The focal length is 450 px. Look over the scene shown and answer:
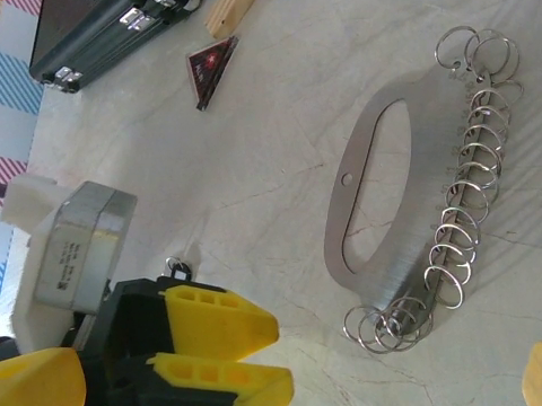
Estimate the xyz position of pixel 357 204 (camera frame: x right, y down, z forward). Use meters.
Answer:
(0.052, 0.001, 0.262)

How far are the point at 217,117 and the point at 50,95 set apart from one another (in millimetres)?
475

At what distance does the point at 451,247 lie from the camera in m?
0.21

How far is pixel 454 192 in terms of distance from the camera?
220 mm

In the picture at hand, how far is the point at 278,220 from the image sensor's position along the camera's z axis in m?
0.31

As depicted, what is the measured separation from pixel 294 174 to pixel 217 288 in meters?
0.10

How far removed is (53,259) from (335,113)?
19.0 centimetres

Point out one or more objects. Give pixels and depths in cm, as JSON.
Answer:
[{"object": "keys", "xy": [425, 191], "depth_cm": 23.2}]

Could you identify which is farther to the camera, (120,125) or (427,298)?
(120,125)

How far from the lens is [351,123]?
278 millimetres

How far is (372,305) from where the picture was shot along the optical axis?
0.24 m

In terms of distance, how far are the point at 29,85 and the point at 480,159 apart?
81.7 cm

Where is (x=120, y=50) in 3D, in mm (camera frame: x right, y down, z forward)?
(-173, -176, 518)

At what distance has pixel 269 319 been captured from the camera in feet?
0.80

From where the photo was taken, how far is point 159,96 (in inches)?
18.28

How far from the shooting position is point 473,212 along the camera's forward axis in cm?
21.2

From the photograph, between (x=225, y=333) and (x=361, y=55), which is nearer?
(x=225, y=333)

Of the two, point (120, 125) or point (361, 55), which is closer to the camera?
point (361, 55)
